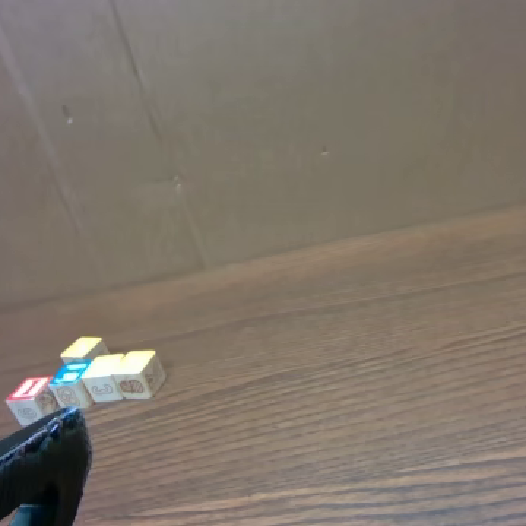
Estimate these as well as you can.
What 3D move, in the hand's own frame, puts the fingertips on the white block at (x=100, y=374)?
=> Move the gripper 19.0 cm left, 19.1 cm down and 26.2 cm forward.
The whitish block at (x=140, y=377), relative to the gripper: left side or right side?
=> Left, judging by the image.
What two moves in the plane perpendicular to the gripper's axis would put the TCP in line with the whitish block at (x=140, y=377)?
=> Go 15.2 cm left and 19.0 cm down.
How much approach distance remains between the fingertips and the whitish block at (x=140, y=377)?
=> The whitish block at (x=140, y=377) is 25.7 cm ahead.
